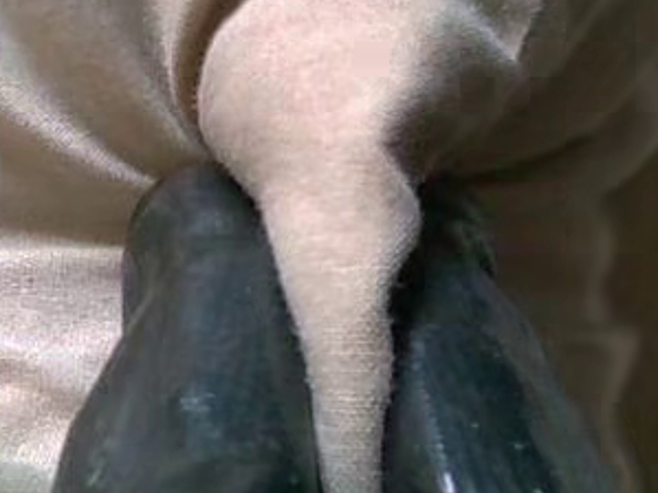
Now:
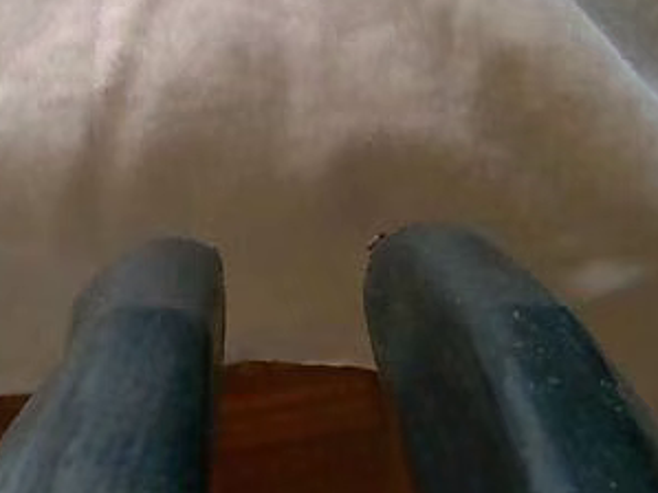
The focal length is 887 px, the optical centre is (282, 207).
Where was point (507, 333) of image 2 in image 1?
on the gripper
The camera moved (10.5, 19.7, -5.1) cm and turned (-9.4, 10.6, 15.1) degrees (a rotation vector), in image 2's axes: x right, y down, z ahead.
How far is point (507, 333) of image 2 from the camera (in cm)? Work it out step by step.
In image 1: it moves with the camera, so can't triangulate
Depth ≈ 7.1 cm
